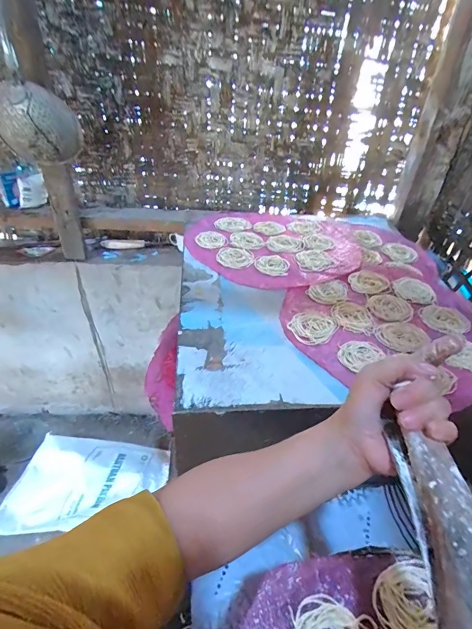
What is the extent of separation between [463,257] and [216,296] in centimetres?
70.8

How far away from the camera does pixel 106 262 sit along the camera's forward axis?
109.2cm

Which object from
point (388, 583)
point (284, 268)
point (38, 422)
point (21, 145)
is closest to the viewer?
point (388, 583)

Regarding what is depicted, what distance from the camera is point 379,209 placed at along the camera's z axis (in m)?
1.134

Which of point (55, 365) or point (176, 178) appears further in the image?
point (55, 365)

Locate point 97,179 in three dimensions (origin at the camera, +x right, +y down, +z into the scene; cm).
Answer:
(-41.3, -40.1, 106.7)

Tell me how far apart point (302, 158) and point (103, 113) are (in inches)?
22.09

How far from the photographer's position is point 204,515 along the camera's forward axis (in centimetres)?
30.6

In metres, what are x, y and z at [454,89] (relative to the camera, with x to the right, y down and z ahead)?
(0.518, -0.535, 0.851)

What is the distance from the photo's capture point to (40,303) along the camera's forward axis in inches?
44.74

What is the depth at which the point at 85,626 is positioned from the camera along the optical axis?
20.9 centimetres

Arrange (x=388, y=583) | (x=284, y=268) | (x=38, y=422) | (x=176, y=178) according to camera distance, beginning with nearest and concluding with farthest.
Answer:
(x=388, y=583) → (x=284, y=268) → (x=176, y=178) → (x=38, y=422)

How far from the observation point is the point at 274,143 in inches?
40.73

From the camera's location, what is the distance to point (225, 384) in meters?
0.495

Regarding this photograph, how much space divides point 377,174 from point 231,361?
857 millimetres

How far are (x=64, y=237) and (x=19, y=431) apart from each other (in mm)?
920

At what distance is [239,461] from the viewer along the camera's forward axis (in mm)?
330

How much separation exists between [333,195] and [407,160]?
21.9 centimetres

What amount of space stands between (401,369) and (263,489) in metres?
0.153

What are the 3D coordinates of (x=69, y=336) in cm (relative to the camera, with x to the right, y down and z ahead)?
(-58.2, 7.7, 125.3)

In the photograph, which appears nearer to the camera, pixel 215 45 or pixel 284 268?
pixel 284 268

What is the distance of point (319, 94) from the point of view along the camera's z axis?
96.5cm

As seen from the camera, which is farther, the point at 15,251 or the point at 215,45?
the point at 15,251
